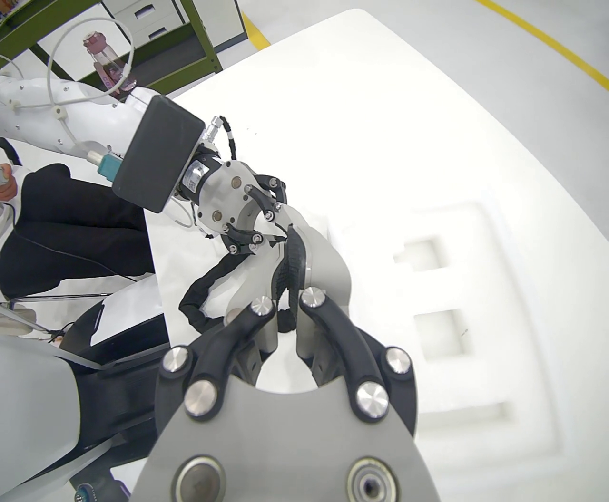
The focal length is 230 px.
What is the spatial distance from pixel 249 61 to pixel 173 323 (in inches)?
22.11

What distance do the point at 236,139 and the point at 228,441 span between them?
0.459 metres

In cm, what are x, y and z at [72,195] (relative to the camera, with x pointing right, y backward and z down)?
(-62.0, -62.5, -13.1)

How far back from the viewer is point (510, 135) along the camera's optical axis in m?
0.314

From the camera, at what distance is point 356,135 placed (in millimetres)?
374

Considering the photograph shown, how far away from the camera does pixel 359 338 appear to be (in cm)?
7.2

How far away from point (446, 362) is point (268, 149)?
1.308 feet

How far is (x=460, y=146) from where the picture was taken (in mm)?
326

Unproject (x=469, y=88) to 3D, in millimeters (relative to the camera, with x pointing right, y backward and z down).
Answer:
(940, -1092, -804)

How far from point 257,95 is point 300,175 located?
0.223 metres

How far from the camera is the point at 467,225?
258 millimetres

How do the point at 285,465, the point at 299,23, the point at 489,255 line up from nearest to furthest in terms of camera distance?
the point at 285,465 → the point at 489,255 → the point at 299,23

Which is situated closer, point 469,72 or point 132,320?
point 132,320

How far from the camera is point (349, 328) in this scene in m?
0.075

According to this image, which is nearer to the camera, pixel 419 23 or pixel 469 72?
pixel 469 72

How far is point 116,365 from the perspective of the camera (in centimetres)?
62.7

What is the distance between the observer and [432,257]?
262 mm

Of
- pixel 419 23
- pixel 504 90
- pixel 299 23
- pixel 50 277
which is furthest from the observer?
pixel 299 23

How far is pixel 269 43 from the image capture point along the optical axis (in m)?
1.522

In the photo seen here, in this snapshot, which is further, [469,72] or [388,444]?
[469,72]

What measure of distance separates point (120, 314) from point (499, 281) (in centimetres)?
82.7

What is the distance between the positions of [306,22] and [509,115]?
1.452 metres

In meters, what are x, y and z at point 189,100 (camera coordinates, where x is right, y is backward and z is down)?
(-0.230, -0.507, -0.322)
